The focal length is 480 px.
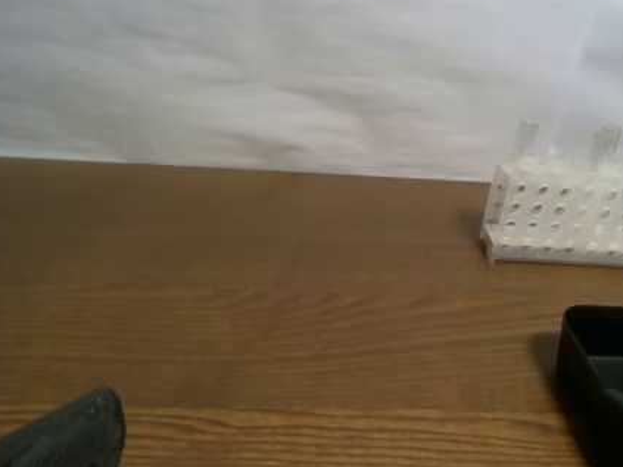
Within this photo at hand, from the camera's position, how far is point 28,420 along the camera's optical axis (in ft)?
0.97

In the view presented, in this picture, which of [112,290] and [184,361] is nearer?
[184,361]

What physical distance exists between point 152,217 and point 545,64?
1.591 ft

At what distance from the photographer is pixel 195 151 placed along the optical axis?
0.64 metres

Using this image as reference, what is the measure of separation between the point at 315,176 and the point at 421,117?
0.505ft

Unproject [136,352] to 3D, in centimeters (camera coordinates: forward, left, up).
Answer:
(34.7, 12.3, -8.5)

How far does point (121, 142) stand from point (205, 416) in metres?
0.45

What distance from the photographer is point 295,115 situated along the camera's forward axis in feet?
1.98

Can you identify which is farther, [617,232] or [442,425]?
[617,232]

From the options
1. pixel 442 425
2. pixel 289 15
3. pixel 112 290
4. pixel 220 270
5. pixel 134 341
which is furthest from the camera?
pixel 289 15

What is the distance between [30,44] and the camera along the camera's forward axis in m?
0.58

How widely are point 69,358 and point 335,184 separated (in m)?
0.36

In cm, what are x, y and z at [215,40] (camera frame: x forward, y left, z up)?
(56.3, 10.9, 22.2)

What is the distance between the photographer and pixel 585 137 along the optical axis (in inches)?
23.27

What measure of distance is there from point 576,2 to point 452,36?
141 millimetres

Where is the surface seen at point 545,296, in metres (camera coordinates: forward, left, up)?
(0.411, -0.211, -0.057)

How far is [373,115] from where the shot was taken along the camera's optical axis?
595mm

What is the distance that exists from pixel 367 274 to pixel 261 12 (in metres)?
0.32

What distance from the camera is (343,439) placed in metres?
0.28

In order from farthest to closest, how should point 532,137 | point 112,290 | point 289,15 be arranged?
point 532,137, point 289,15, point 112,290

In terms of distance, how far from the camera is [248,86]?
58.8 cm

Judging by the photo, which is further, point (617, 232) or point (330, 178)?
point (330, 178)

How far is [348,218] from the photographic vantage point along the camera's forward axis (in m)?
0.53
